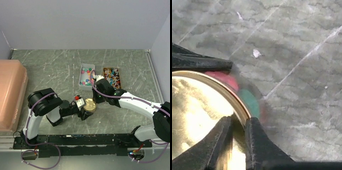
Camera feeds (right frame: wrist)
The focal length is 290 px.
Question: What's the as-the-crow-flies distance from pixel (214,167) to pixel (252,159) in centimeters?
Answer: 1.3 cm

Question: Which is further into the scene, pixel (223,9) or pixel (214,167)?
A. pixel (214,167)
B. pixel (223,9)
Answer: B

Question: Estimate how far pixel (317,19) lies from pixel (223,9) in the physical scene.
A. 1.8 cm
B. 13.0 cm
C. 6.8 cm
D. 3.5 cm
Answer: C

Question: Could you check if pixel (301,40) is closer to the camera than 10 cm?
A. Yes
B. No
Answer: B

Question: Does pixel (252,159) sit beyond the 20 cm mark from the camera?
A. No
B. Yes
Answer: A

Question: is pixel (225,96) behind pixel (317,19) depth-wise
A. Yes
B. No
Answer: B

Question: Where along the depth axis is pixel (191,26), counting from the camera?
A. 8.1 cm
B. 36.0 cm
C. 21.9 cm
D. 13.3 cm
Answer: C

